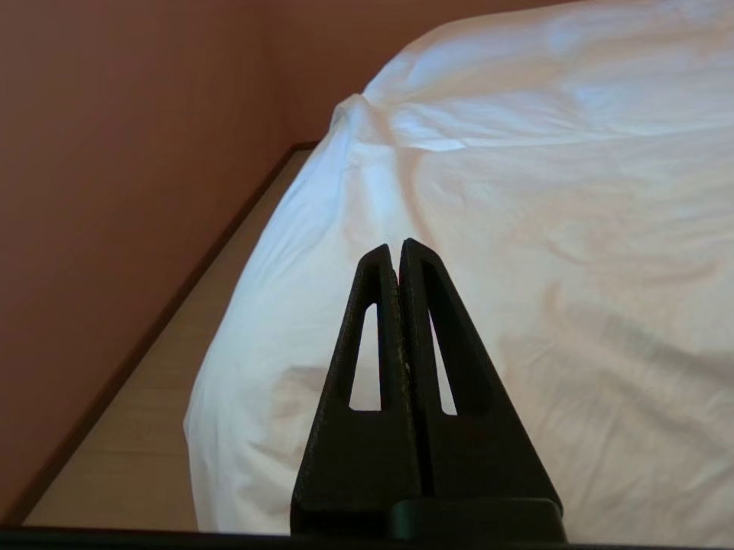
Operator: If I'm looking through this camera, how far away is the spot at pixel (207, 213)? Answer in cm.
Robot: 171.2 cm
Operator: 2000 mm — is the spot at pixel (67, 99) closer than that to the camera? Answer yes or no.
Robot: yes
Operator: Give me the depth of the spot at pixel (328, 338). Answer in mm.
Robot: 414 mm
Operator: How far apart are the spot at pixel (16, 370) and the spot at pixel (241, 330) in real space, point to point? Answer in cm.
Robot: 79.5 cm
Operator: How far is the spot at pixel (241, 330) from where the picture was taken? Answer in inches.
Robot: 19.1 in
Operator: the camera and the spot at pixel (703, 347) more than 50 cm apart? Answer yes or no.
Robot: no
